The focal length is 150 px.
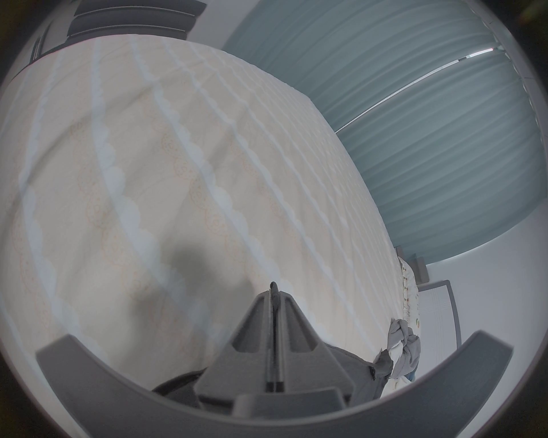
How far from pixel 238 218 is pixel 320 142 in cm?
45.7

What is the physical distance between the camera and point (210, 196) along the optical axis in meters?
0.13

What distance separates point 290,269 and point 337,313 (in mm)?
123

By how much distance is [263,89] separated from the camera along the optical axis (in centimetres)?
32.5

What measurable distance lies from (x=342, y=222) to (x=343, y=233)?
0.095 ft

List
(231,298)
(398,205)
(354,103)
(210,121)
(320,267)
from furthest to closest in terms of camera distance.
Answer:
1. (398,205)
2. (354,103)
3. (320,267)
4. (210,121)
5. (231,298)

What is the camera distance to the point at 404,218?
113.6cm

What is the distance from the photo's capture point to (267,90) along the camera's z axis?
0.35 m

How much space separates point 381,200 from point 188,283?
153.1 cm

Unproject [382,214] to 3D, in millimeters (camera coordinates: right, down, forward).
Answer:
(1048, -47, 1231)

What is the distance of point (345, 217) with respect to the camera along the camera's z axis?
34.1 centimetres

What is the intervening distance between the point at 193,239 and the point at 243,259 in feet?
0.15

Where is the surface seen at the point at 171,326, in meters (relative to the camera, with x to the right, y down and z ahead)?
(-0.068, 0.071, 0.073)

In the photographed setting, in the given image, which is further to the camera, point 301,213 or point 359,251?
point 359,251

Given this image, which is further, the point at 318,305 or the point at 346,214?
the point at 346,214

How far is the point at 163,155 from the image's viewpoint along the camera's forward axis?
107mm

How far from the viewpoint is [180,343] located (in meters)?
0.07

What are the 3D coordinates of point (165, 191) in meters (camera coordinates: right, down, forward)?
(-0.086, -0.022, 0.101)

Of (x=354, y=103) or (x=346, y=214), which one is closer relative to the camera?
(x=346, y=214)

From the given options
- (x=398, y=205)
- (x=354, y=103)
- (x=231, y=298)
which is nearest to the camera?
(x=231, y=298)

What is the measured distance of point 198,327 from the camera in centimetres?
8.4

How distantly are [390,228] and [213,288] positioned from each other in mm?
1678

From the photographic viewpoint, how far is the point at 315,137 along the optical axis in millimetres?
442
